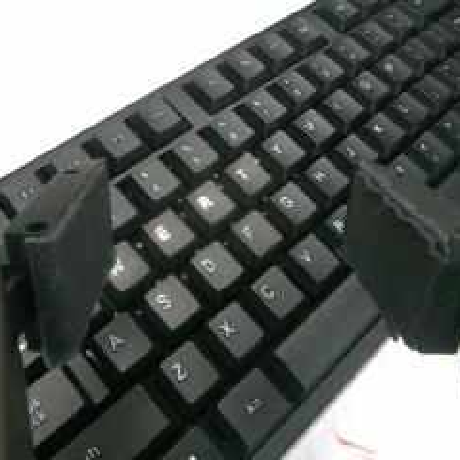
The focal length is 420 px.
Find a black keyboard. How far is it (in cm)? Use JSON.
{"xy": [439, 89], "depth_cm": 18.4}
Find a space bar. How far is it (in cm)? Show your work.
Pixel: (319, 344)
Edge pixels: (307, 319), (343, 356)
Apparent span = √((343 - 307)² + (356 - 319)²) = 52 px
Real span ≈ 1.6 cm
Depth = focal length × real span / apparent span = 420 × 1.6 / 52 = 12.9 cm
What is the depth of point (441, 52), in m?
0.197
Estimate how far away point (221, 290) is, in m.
0.132
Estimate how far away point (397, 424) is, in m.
0.139
